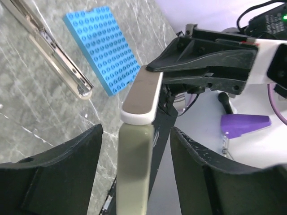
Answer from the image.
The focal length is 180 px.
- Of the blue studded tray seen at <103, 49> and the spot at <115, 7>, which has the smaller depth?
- It's the blue studded tray seen at <103, 49>.
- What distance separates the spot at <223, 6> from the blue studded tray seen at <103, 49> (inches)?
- The distance is about 19.2 in.
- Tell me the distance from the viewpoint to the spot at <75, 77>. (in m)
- That's 0.333 m.
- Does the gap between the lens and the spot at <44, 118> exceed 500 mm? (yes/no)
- no
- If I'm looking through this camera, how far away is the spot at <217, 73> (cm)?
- Approximately 22.2 cm.
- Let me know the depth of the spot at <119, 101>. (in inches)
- Somewhere near 17.1 in.
